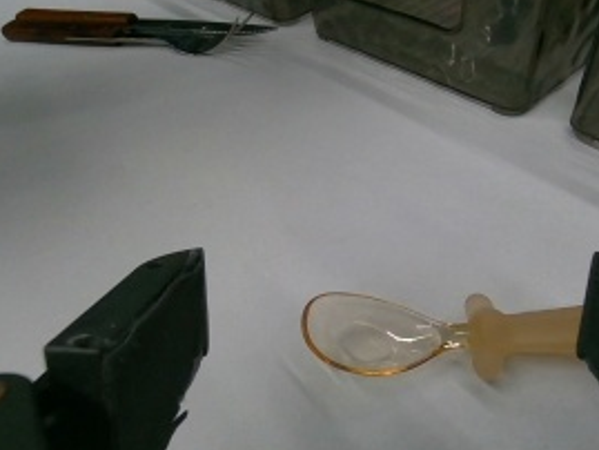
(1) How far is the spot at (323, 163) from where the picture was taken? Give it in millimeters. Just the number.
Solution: 219
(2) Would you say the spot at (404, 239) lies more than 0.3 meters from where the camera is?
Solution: no
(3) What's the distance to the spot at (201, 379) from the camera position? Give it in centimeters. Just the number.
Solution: 15.5
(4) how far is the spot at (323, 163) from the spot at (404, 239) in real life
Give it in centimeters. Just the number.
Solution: 5.9
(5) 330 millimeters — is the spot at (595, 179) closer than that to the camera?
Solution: yes
